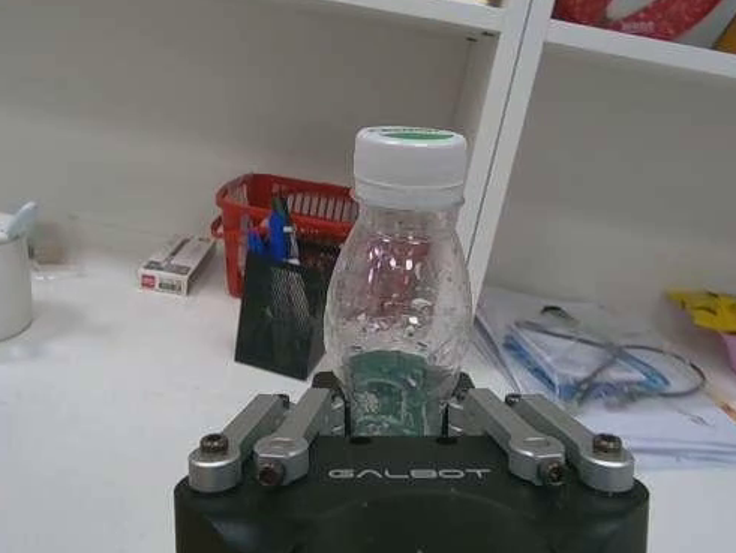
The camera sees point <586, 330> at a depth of 671 mm.
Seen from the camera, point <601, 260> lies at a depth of 801 mm.
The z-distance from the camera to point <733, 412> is 613 mm.
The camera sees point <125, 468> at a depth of 396 mm.
